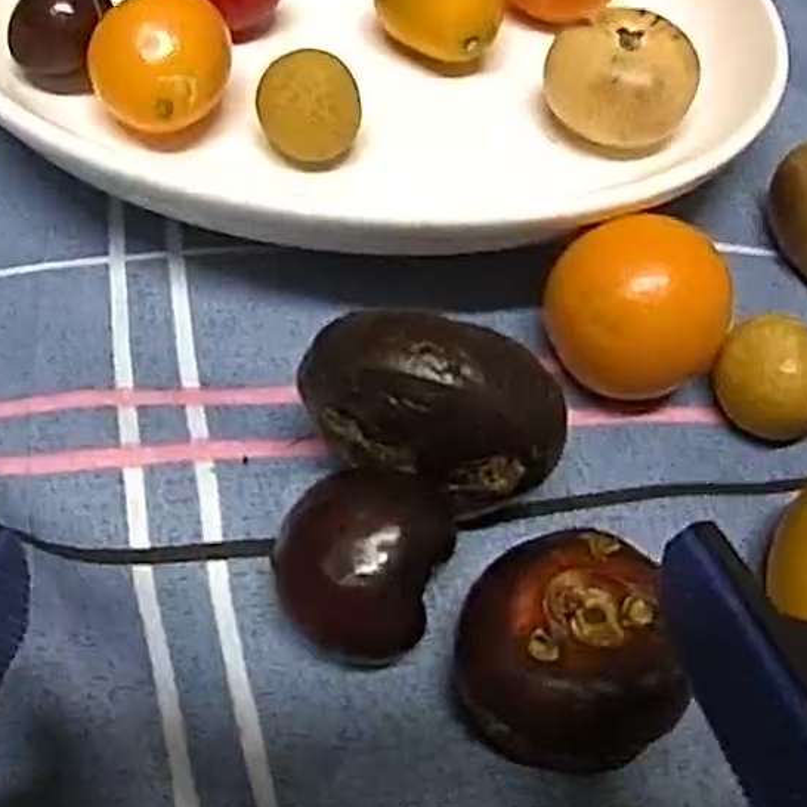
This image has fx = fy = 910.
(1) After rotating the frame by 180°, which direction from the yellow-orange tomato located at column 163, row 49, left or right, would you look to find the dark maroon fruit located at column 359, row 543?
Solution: left
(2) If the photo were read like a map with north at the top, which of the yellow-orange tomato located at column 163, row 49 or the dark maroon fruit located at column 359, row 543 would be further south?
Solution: the dark maroon fruit
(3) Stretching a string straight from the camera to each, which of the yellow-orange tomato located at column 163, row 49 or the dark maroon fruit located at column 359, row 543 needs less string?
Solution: the dark maroon fruit
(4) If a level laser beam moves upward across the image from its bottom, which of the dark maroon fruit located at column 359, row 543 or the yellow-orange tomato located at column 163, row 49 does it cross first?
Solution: the dark maroon fruit
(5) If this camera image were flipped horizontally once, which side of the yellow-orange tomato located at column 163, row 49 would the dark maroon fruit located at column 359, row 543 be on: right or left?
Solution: left
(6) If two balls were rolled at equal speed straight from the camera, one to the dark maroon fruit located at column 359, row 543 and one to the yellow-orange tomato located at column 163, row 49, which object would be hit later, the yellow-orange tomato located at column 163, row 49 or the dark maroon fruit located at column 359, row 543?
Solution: the yellow-orange tomato
